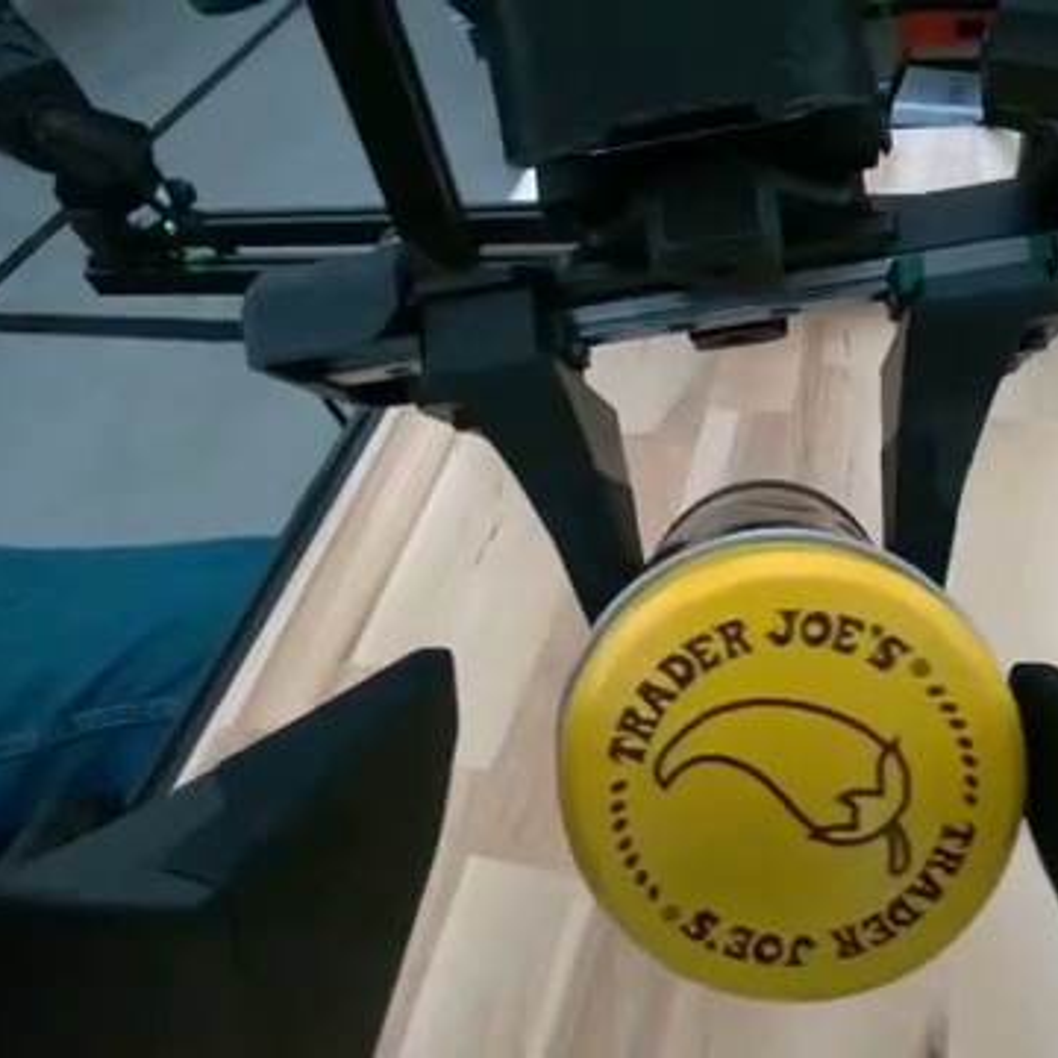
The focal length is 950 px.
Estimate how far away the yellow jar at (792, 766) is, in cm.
9.9
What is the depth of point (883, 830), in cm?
9.5
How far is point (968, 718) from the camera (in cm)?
9.3
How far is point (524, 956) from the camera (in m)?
0.335
